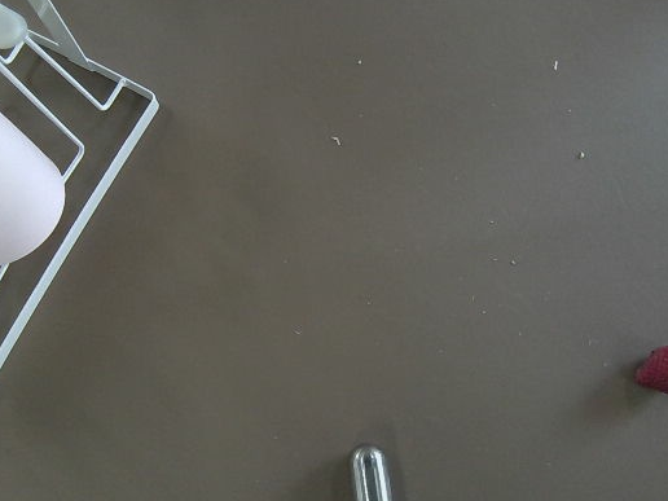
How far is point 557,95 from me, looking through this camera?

45.3 cm.

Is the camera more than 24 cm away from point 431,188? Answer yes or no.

Yes.

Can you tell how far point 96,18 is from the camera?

43.1 cm.

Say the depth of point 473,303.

41.6 cm.

